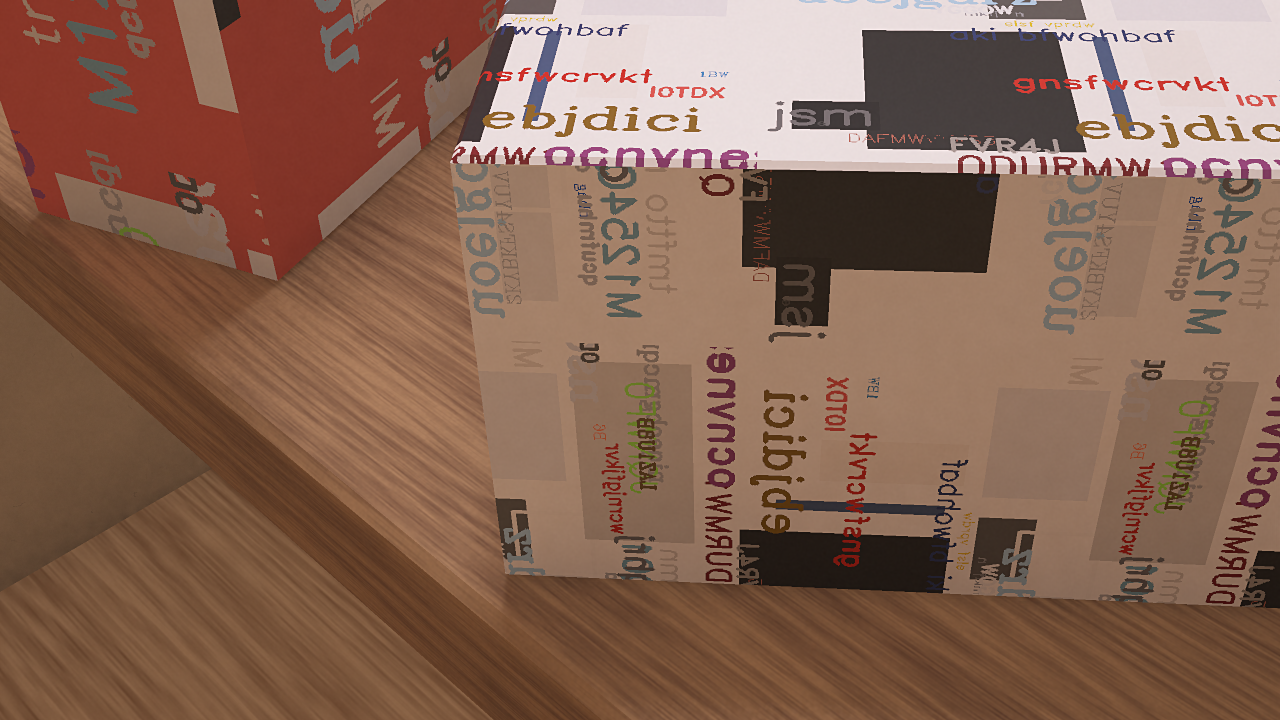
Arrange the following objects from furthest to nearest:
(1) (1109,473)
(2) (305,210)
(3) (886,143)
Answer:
(2) (305,210), (1) (1109,473), (3) (886,143)

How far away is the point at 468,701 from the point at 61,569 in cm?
34.3

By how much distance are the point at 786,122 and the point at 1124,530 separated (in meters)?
0.08

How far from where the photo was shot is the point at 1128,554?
22.1 centimetres

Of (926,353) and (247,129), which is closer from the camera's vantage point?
(926,353)

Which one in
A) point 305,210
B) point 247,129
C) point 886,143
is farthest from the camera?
point 305,210

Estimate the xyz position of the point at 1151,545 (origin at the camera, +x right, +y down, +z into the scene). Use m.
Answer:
(0.074, 0.027, 0.220)

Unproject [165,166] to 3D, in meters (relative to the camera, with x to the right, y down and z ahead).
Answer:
(-0.091, -0.037, 0.292)

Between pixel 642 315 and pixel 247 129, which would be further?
pixel 247 129

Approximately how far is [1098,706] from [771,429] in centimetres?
6.1

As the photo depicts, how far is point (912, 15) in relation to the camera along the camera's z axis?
0.21 metres

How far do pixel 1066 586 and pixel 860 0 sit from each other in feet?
0.30

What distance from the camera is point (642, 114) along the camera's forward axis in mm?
194

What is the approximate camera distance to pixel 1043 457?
211 mm

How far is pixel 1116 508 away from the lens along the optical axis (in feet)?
0.71

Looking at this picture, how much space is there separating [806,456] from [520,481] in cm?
4.2

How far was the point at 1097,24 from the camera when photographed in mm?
209

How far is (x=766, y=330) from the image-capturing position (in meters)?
0.20

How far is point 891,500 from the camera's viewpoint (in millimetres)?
219

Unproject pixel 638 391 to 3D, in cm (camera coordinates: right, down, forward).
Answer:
(0.0, 0.4, 21.0)

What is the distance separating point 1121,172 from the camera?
181mm

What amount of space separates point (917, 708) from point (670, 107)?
0.09 metres
